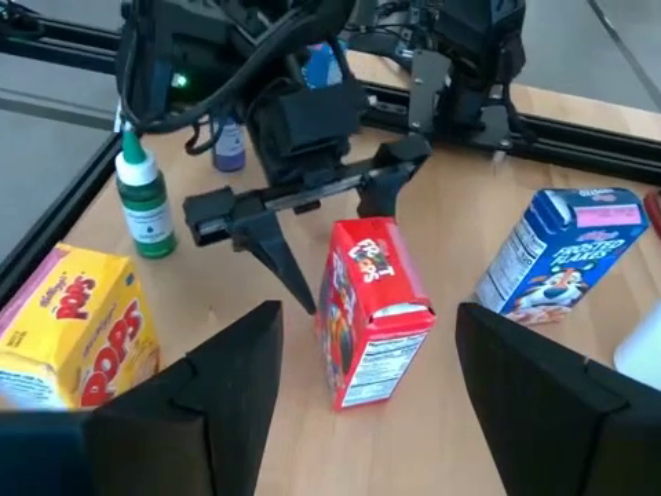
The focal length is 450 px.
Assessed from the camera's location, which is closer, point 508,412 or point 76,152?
point 508,412

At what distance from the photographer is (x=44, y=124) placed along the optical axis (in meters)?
1.71

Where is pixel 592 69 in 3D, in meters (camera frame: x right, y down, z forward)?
(1.589, -1.080, 2.671)

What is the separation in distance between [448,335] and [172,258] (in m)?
0.24

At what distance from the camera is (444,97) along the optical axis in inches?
20.82

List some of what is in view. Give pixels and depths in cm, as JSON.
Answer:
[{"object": "blue box", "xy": [555, 269], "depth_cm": 32.7}, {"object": "yellow box", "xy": [68, 331], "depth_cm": 20.0}, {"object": "green-capped bottle", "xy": [145, 200], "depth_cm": 33.3}]

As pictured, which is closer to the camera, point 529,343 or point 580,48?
point 529,343

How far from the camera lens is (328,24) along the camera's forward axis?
0.957ft

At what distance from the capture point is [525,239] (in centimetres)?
32.3

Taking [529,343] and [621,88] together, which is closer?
[529,343]

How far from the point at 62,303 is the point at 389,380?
7.63 inches

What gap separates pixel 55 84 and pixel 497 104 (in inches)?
79.48

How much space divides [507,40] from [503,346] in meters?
0.45

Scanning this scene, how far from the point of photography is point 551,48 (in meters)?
2.79

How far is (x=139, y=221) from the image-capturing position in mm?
346

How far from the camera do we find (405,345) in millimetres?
254

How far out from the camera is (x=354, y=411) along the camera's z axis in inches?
12.60

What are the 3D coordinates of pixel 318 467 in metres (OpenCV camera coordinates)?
(-0.008, 0.143, 0.292)
